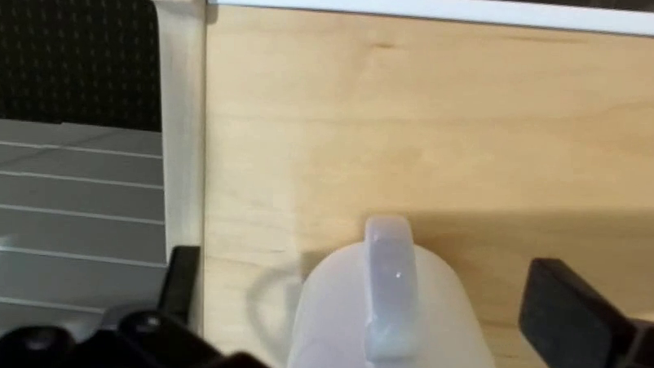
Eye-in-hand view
Question: Where in the image do you see the mug, and how far from the camera (in mm)?
Answer: (x=394, y=311), 233 mm

